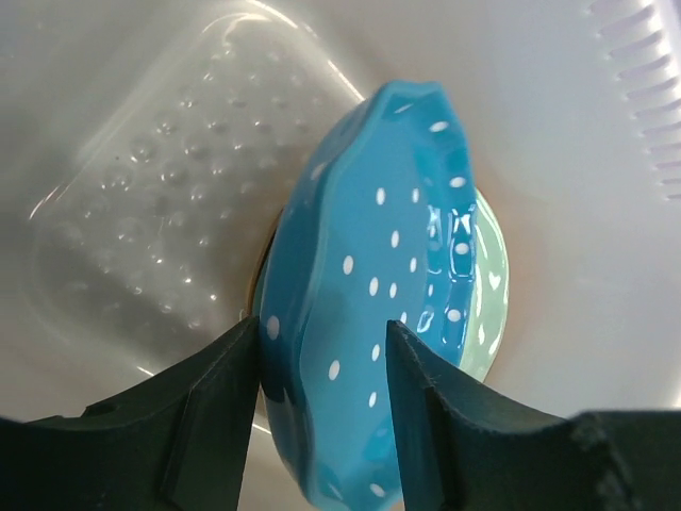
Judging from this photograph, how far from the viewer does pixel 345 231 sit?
0.515 ft

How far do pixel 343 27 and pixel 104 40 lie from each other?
0.118m

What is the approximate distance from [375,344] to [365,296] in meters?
0.025

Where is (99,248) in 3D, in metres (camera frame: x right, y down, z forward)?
(-0.116, -0.005, 0.192)

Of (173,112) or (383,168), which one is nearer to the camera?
(383,168)

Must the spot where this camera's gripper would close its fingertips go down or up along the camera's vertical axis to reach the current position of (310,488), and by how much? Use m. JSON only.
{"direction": "down", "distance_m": 0.052}

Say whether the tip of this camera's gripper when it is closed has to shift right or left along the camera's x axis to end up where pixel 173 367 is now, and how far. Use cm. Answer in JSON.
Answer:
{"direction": "left", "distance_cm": 3.2}

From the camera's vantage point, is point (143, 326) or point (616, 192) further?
point (616, 192)

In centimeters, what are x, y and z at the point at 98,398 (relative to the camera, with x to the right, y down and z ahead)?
(-11.9, 6.6, 19.6)

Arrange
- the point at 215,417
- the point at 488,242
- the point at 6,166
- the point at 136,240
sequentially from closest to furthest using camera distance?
1. the point at 215,417
2. the point at 6,166
3. the point at 136,240
4. the point at 488,242

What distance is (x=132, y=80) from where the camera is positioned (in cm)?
19.1

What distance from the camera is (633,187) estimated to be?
0.231 metres

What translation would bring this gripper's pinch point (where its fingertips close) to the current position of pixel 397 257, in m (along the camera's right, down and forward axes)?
(0.032, -0.025, 0.049)

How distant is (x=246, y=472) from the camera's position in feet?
0.759

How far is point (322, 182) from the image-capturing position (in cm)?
12.3

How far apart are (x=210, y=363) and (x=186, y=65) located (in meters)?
0.167

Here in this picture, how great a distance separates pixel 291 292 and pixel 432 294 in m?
0.129

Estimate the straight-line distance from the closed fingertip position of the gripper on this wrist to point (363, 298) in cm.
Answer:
3.1

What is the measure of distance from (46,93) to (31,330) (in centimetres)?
10.2

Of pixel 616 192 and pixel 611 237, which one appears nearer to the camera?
pixel 616 192

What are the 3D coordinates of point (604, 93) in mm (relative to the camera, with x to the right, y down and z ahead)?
(123, -79, 196)

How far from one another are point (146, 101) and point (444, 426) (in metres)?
0.199

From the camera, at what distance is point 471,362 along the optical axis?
0.964 feet

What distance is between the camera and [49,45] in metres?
0.168

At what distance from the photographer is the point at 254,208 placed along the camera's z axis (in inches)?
9.13

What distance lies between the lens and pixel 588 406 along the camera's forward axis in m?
0.255

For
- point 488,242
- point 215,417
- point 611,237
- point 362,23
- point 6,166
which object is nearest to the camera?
point 215,417
